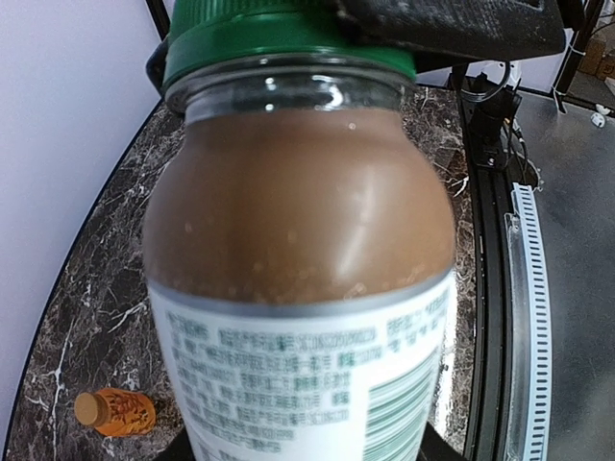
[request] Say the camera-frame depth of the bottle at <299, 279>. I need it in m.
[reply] It's roughly 0.043 meters from the lens.
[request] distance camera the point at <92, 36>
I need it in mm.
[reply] It's about 512 millimeters away.
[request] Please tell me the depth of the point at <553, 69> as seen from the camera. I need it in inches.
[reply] Close to 22.3 inches.
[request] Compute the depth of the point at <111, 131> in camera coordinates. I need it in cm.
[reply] It's roughly 63.8 centimeters from the lens.
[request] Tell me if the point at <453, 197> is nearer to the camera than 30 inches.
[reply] Yes.
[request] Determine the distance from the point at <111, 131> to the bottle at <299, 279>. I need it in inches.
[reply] They're about 30.1 inches apart.
